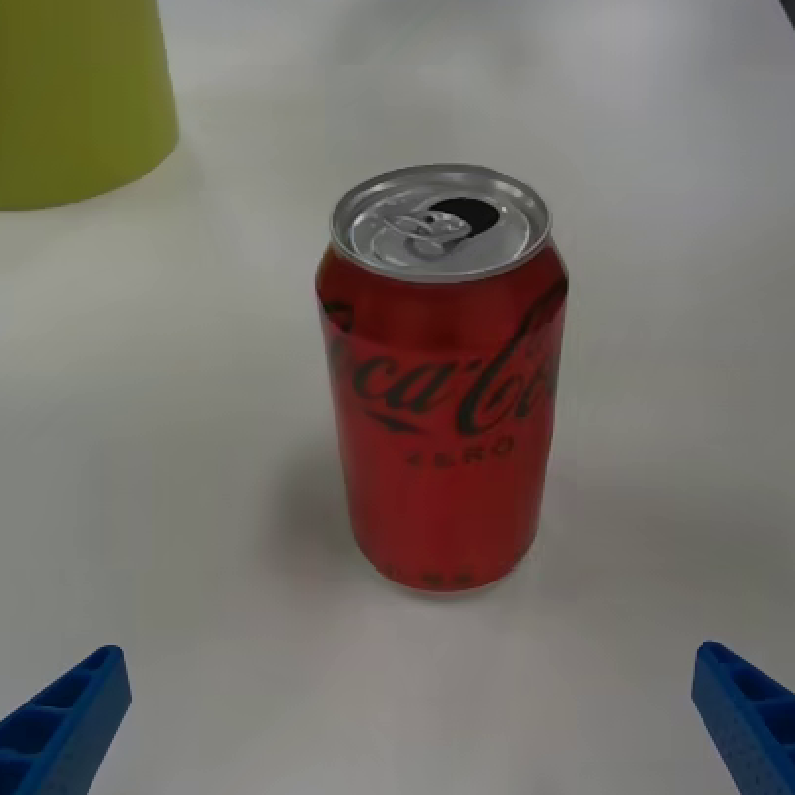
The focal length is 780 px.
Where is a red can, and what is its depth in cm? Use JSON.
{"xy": [443, 384], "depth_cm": 18.5}
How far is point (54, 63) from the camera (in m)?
0.411
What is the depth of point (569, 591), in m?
0.254
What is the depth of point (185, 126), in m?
0.531
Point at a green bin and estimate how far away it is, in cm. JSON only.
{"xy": [48, 30], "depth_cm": 39.9}
